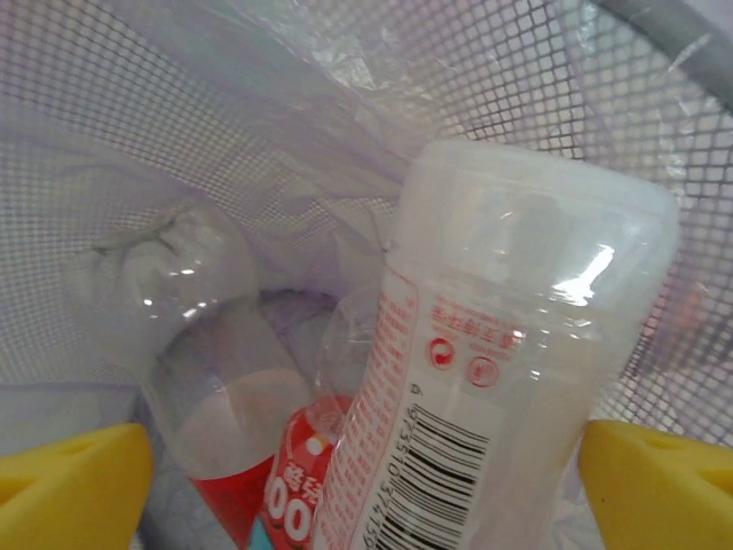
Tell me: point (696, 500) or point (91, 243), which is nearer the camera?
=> Point (696, 500)
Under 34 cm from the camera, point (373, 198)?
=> Yes
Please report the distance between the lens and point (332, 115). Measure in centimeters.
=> 12 cm
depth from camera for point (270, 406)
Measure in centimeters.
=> 19 cm
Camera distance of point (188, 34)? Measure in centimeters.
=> 11 cm
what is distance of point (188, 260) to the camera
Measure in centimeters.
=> 18 cm
